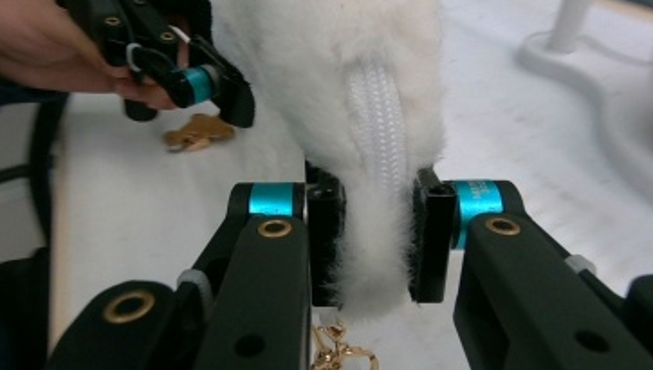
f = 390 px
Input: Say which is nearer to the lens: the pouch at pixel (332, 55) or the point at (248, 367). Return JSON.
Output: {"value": "point at (248, 367)"}
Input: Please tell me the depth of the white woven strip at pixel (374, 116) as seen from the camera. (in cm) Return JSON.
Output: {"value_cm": 9.4}
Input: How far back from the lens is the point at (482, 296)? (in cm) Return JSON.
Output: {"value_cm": 7.3}
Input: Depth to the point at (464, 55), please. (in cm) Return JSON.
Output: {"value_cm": 34.1}
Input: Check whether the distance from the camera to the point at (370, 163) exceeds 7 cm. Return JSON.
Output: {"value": true}
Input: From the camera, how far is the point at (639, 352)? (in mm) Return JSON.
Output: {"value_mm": 46}
